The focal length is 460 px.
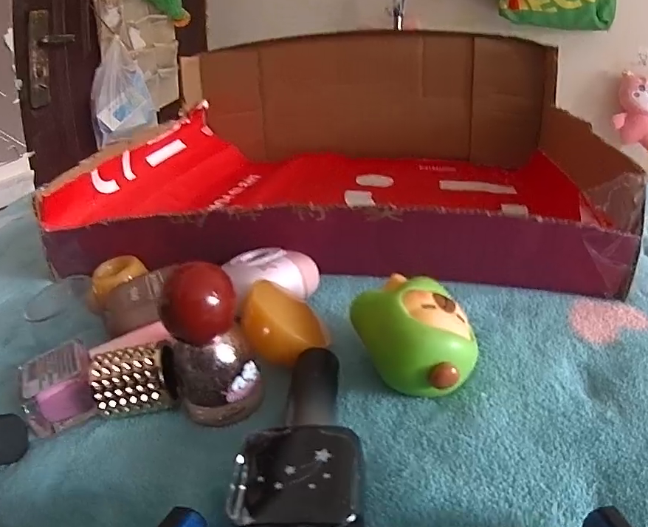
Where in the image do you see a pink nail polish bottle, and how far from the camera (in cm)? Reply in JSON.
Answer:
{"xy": [56, 386], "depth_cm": 14.9}

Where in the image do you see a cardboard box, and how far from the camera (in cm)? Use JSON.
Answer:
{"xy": [347, 239], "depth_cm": 22.0}

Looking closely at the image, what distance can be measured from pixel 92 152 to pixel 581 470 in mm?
1303

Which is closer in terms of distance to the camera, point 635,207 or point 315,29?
point 635,207

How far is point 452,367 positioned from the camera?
5.37 inches

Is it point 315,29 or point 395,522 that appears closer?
point 395,522

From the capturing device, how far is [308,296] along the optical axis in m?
0.20

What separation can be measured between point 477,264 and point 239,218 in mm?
119

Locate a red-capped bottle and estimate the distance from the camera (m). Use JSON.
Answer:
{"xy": [207, 342], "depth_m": 0.140}

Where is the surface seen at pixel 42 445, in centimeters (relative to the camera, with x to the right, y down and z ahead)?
(-11.4, 6.1, 14.3)

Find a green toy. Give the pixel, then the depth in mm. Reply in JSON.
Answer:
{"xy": [414, 335], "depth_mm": 140}

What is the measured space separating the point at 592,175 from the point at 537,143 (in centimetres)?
17.9

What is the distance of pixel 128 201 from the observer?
1.124ft

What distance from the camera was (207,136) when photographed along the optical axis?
474 mm

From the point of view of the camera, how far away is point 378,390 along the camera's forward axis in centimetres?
15.6

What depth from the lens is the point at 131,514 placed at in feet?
0.38

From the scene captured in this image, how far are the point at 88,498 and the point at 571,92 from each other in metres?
1.44

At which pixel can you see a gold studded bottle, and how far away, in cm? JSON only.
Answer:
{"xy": [130, 379], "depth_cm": 14.7}

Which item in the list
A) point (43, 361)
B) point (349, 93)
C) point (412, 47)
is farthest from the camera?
point (349, 93)

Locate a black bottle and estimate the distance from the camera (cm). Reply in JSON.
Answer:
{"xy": [303, 483], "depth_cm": 10.0}

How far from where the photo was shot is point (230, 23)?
1.44 meters

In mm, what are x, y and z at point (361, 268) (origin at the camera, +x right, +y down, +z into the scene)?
(19, 3, 233)

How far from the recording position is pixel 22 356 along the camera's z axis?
20.1cm
